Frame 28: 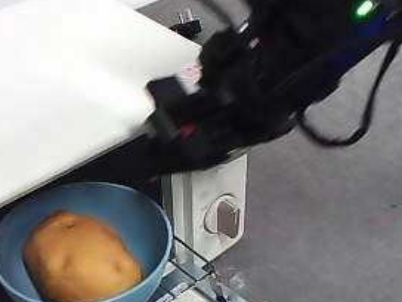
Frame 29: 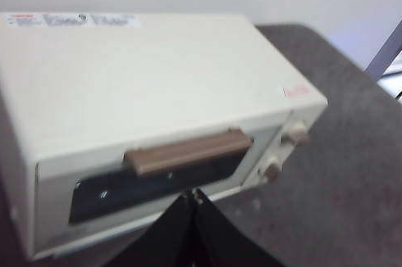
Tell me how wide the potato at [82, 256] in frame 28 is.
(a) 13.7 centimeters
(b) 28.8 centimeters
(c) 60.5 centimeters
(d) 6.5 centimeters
(d) 6.5 centimeters
